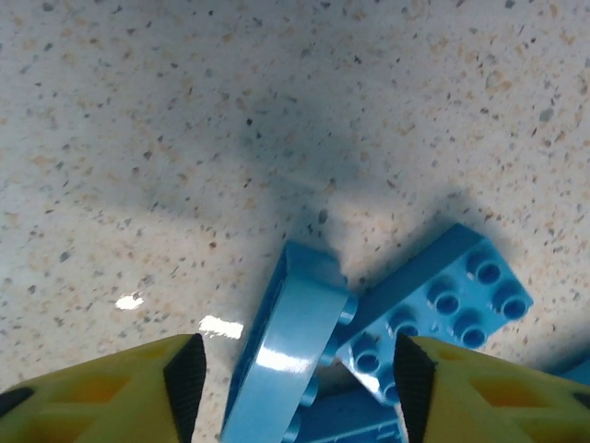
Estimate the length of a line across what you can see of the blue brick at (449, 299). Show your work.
Real size ≈ 6.3 cm
Edge pixels: (352, 373), (503, 259)
Apparent size = √((503 - 352)² + (373 - 259)²) = 189 px
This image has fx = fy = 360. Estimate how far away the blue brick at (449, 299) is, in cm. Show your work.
Distance = focal length × real size / apparent size = 360 × 6.3 / 189 = 12.0 cm
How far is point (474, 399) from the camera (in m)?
0.060
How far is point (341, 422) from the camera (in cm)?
13.2
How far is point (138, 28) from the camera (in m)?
0.113
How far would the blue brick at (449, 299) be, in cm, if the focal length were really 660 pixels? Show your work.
Distance = focal length × real size / apparent size = 660 × 6.3 / 189 = 22.0 cm
